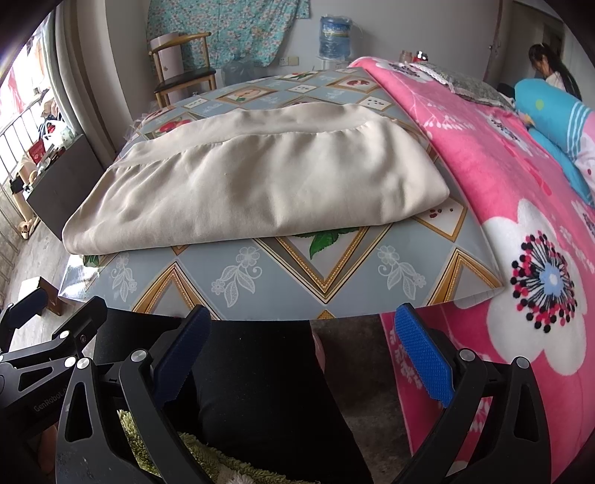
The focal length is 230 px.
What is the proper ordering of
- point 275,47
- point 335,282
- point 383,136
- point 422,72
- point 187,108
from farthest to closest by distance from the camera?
point 275,47, point 422,72, point 187,108, point 383,136, point 335,282

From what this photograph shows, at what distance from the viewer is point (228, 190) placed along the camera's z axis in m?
0.21

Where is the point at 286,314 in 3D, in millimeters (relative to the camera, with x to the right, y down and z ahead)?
(-15, 59, 188)

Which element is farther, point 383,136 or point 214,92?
point 214,92

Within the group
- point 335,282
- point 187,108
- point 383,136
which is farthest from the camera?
point 187,108

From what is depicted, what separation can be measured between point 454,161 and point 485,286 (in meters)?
0.24

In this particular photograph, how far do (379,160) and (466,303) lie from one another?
0.21 m

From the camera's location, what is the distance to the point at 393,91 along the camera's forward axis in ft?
1.57

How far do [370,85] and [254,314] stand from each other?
1.890 feet

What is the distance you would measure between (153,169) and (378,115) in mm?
352

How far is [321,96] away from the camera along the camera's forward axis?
0.45m

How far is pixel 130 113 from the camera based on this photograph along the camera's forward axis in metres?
1.08

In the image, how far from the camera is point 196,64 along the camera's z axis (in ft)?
4.32

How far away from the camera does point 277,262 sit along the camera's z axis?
0.21m

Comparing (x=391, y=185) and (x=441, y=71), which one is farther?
(x=441, y=71)

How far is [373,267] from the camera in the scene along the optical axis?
0.674 feet

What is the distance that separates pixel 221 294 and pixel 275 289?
0.165 feet

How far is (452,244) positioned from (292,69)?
6.786 ft

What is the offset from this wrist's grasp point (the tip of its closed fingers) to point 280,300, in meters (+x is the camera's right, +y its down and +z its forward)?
(-0.022, 0.012, 0.064)

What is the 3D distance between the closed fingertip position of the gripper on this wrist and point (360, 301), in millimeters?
78

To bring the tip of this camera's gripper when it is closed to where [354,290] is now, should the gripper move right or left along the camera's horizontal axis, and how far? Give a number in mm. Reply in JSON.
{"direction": "right", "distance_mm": 43}

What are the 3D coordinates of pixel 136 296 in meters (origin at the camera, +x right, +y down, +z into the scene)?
(-0.178, 0.055, 0.191)

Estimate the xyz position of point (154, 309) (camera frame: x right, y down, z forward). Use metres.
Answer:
(-0.152, 0.066, 0.188)

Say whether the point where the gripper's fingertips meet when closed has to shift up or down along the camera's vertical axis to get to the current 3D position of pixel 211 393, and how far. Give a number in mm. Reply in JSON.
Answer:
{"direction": "down", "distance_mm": 114}

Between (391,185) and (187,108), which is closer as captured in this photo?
(391,185)

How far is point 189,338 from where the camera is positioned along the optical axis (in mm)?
80

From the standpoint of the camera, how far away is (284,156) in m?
0.26
